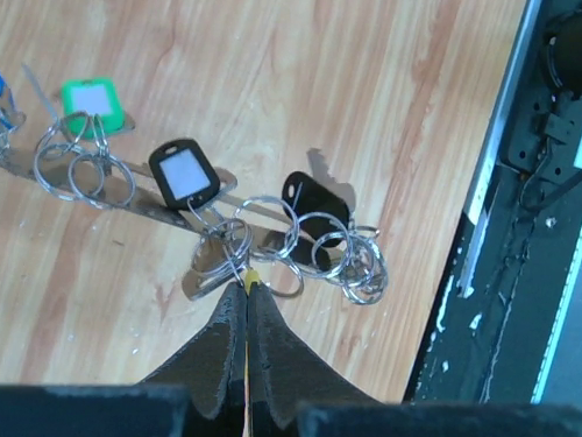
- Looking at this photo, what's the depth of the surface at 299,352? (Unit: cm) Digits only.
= 9.4
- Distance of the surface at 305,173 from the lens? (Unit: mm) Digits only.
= 351
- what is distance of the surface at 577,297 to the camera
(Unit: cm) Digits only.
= 45.5
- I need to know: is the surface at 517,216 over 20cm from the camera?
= Yep.
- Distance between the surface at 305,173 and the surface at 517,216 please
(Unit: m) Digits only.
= 0.193
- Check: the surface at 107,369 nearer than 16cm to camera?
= Nope.
